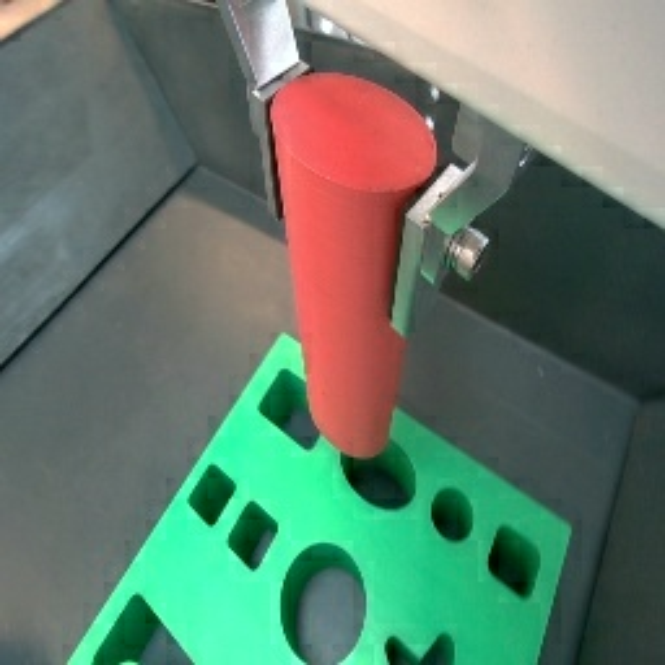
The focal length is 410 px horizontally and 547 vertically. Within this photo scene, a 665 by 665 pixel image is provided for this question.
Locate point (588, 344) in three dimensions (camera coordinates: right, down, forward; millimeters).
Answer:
(216, 7, 330)

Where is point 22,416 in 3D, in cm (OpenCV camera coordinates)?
(-30.1, 6.3, 39.9)

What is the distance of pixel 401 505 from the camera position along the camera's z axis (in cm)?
31.1

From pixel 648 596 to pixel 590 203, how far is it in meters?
0.19

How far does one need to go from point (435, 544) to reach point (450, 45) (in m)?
0.23

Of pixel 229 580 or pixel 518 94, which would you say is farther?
pixel 229 580

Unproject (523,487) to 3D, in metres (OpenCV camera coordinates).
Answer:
(0.152, 0.089, 0.309)

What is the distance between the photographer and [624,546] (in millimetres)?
266

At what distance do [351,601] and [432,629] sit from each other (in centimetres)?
7.1

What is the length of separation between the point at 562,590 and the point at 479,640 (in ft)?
0.30

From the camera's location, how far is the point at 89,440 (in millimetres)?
377

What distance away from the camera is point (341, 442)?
0.21 metres

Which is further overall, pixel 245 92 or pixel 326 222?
pixel 245 92

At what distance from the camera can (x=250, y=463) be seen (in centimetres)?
29.2

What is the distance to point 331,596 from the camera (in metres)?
0.29

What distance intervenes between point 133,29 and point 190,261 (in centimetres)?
24.4

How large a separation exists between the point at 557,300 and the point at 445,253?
0.27 metres

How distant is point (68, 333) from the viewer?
0.44 m

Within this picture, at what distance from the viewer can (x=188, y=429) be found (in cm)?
36.8

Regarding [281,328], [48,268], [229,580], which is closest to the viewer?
[229,580]

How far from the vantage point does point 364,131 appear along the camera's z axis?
0.12 metres

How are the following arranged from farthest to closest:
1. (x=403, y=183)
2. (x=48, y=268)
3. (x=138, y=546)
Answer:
(x=48, y=268)
(x=138, y=546)
(x=403, y=183)

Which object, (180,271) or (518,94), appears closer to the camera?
(518,94)
